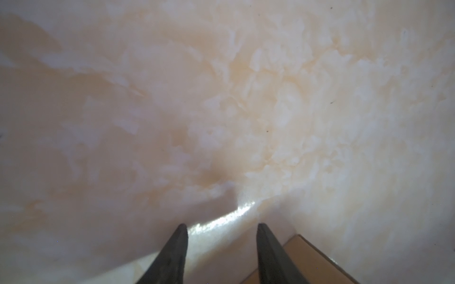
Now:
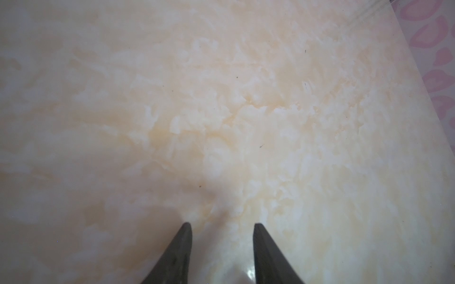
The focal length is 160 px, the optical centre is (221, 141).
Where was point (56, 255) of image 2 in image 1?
[151, 164]
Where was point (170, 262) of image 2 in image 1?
on the gripper
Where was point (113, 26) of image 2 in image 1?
out of view
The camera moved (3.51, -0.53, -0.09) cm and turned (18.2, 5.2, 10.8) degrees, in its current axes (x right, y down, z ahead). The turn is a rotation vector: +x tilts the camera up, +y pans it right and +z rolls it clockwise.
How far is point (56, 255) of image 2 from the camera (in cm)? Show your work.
Match in image 1: (151, 164)
Lens distortion: small, but non-square pixels can throw off triangulation
Depth by eye ≈ 6.9 cm
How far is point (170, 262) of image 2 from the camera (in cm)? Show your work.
Match in image 1: it moves with the camera, so can't triangulate
Depth by eye ≈ 6.7 cm
